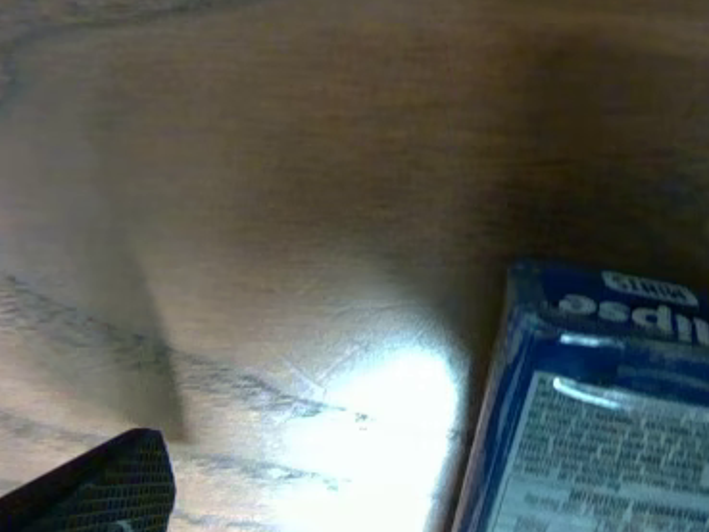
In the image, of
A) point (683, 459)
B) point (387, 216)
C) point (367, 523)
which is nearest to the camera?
point (683, 459)

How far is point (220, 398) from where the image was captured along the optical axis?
0.338ft

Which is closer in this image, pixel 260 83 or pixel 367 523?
pixel 260 83

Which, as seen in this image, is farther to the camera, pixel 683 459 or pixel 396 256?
pixel 396 256

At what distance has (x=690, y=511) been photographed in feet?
0.226

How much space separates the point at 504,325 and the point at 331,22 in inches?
1.78

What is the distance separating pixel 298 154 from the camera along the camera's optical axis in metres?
0.085

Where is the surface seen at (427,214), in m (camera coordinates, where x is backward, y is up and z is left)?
(-0.085, 0.007, -0.010)

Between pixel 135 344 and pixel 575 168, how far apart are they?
0.232ft

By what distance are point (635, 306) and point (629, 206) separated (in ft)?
0.049

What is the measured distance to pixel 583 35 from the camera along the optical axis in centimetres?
7.3

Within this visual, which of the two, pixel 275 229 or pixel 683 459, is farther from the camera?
pixel 275 229

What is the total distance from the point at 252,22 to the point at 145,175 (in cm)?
2.6

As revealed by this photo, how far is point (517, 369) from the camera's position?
6.8cm

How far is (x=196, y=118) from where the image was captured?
0.282 feet

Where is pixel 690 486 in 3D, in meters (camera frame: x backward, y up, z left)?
(-0.068, -0.026, -0.039)

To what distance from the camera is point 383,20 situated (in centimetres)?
7.7

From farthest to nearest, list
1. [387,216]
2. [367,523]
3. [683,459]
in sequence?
1. [367,523]
2. [387,216]
3. [683,459]

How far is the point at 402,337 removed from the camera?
9.3 cm

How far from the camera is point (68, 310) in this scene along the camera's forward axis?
0.101 m

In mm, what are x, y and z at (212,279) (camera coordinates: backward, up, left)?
(-95, -2, 20)

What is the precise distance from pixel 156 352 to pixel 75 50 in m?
0.044

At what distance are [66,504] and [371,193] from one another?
0.174ft
